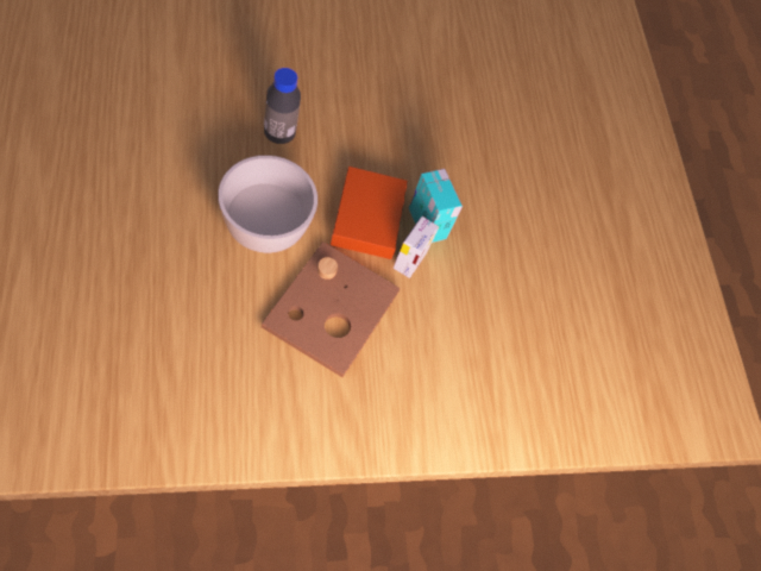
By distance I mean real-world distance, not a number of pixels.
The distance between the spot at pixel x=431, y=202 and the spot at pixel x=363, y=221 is 9 centimeters.
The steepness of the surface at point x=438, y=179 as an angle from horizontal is 0°.
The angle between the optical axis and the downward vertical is 29°.
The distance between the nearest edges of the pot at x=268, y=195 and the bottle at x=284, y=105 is 6 centimeters.
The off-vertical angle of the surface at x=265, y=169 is 10°.
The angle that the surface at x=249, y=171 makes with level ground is 81°.
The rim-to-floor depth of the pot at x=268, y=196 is 5 centimeters.
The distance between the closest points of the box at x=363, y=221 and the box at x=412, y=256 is 1 centimeter.
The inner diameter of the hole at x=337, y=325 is 3 centimeters.
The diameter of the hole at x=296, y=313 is 2 centimeters.
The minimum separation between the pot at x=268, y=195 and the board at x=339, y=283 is 3 centimeters.
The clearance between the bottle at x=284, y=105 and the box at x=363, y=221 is 9 centimeters.
